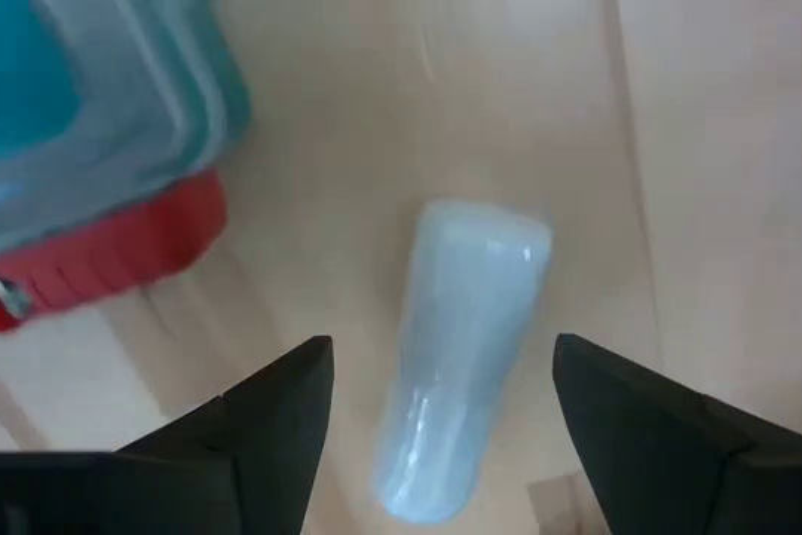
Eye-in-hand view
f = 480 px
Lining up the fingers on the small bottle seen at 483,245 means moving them 0.8 centimeters right and 2.4 centimeters up.
